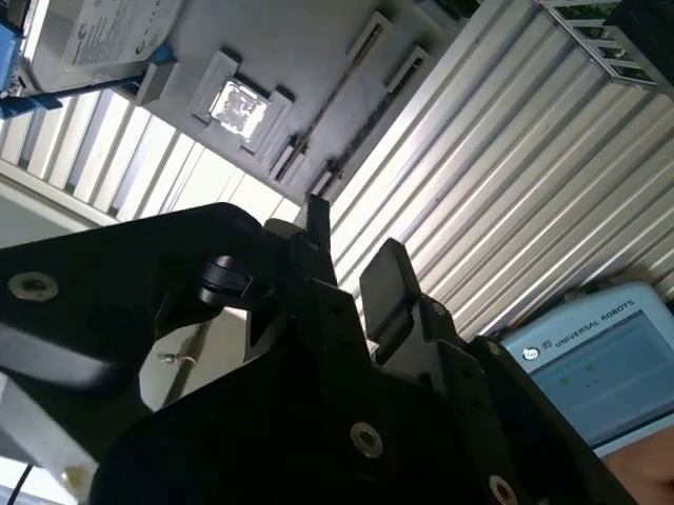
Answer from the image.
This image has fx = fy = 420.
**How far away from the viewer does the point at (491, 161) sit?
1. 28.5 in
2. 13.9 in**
2.

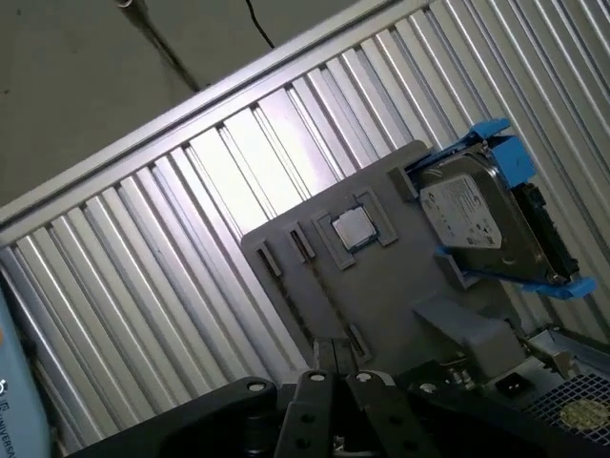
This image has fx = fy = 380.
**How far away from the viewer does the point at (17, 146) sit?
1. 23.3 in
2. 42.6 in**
2.

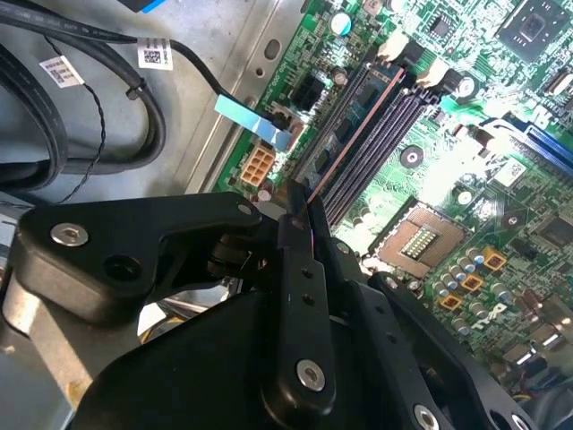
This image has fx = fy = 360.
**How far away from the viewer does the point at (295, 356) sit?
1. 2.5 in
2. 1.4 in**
1.

